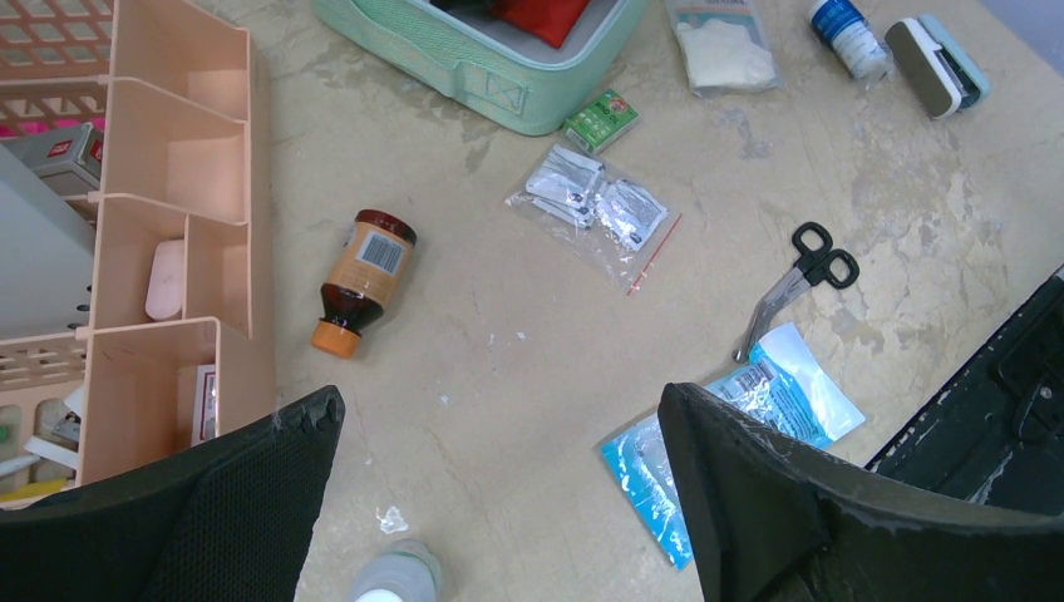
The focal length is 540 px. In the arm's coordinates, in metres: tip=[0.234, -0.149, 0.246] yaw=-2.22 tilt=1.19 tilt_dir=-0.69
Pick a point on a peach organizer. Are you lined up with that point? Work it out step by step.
Peach organizer: pixel (142, 68)
Spot straight below the gripper: (491, 462)
Error right in the picture ≈ -0.240 m
Error up in the picture ≈ 0.241 m
Picture right, in the arm's axes = (cos(yaw), sin(yaw)) = (cos(-2.22), sin(-2.22)) = (-0.605, -0.797)
Picture up, in the arm's axes = (-sin(yaw), cos(yaw)) = (0.797, -0.605)
Move = error right * picture right + error up * picture up = -0.240 * (-0.605, -0.797) + 0.241 * (0.797, -0.605) = (0.337, 0.045) m
New position = tip + move = (0.234, -0.149) + (0.337, 0.045) = (0.571, -0.104) m
Distance to move = sqrt(0.337^2 + 0.045^2) = 0.340 m
Lined up (within 0.02 m)? 0.340 >= 0.02, so no
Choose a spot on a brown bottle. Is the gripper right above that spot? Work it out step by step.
Brown bottle: pixel (367, 270)
Spot straight below the gripper: (491, 462)
Error right in the picture ≈ -0.085 m
Error up in the picture ≈ 0.116 m
Picture right, in the arm's axes = (cos(yaw), sin(yaw)) = (cos(-2.22), sin(-2.22)) = (-0.605, -0.797)
Picture up, in the arm's axes = (-sin(yaw), cos(yaw)) = (0.797, -0.605)
Move = error right * picture right + error up * picture up = -0.085 * (-0.605, -0.797) + 0.116 * (0.797, -0.605) = (0.144, -0.002) m
New position = tip + move = (0.234, -0.149) + (0.144, -0.002) = (0.378, -0.151) m
Distance to move = sqrt(0.144^2 + (-0.002)^2) = 0.144 m
Lined up (within 0.02 m)? 0.144 >= 0.02, so no
